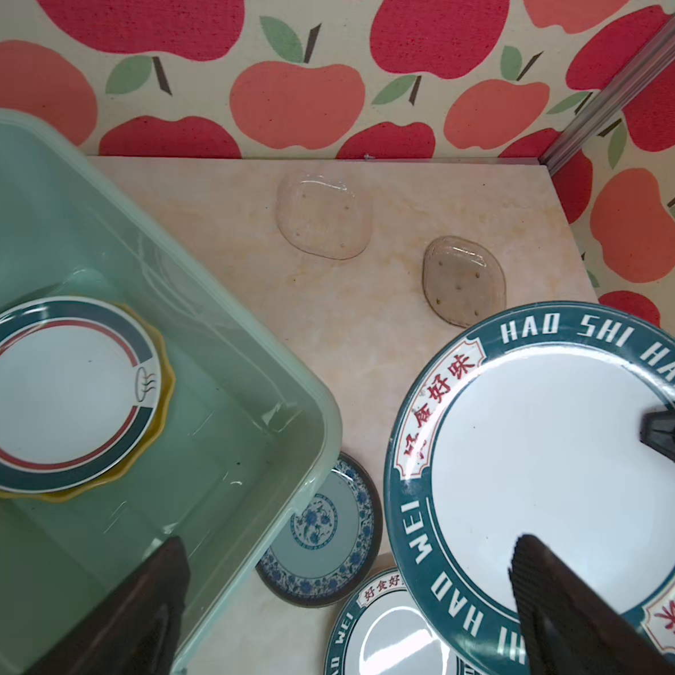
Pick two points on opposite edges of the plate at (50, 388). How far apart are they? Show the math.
True span ≈ 18.1 cm
Opposite edges: (50, 297), (50, 491)
Span in the image = 491 − 297 = 194 px
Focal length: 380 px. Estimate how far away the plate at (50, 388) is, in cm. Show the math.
Depth = focal length × true span / span in the image = 380 × 18.1 / 194 = 35.5 cm
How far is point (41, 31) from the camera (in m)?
0.38
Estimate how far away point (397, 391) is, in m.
0.52
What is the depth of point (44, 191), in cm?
33.4
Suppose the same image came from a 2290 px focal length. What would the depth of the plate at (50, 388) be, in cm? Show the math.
Depth = focal length × true span / span in the image = 2290 × 18.1 / 194 = 213.7 cm
